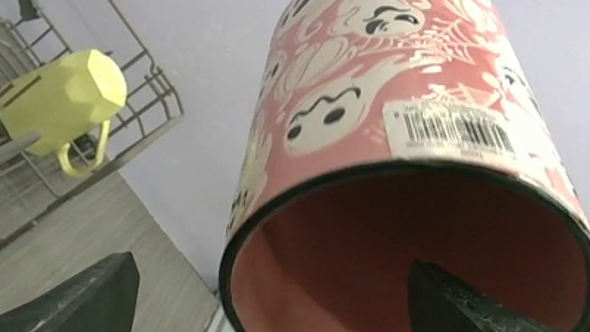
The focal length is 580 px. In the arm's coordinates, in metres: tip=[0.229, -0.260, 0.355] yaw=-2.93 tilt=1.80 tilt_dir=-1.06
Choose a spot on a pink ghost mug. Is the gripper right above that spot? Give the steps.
Pink ghost mug: at (401, 147)
Where the gripper would land: (270, 267)
Error right in the image ≈ -0.020 m (measured parallel to the ground, though from here the point appears right of the landing spot)
Error up in the image ≈ -0.025 m (measured parallel to the ground, though from here the point appears above the landing spot)
Image right, in the arm's axes = (cos(yaw), sin(yaw)) = (cos(-2.93), sin(-2.93)) = (-0.978, -0.210)
Image up, in the arm's axes = (-sin(yaw), cos(yaw)) = (0.210, -0.978)
Move = error right × image right + error up × image up = -0.020 × (-0.978, -0.210) + (-0.025) × (0.210, -0.978) = (0.014, 0.029) m
Goal = tip + move = (0.229, -0.260) + (0.014, 0.029) = (0.243, -0.231) m
Distance to move = √(0.014² + 0.029²) = 0.032 m
Lined up (within 0.02 m)? 0.032 ≥ 0.02, so no
